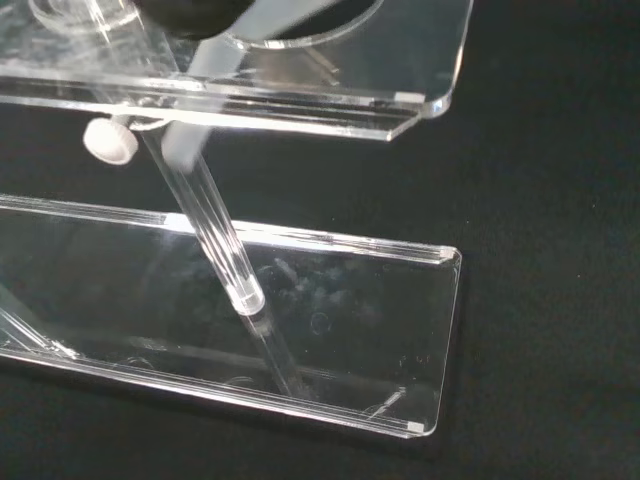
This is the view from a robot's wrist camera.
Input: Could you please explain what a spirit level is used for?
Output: A spirit level is used to check whether a surface is perfectly horizontal or vertical.
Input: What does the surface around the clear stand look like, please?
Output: It is a plain, dark surface that looks nearly black.
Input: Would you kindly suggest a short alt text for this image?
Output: Clear plastic stand with slanted transparent tube
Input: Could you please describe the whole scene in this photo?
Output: A clear plastic stand with an upper shelf and a lower plate sits against a dark background. A transparent tube slants down from the upper shelf towards the lower plate, and a small white round piece is visible near the shelf's edge. Part of a dark rounded shape and a pale, translucent strip appear at the top of the view.
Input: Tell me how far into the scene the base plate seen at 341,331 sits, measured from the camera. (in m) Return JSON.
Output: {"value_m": 0.295}
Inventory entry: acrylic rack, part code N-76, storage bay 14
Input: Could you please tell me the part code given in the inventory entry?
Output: The part code given for the acrylic rack is N-76.
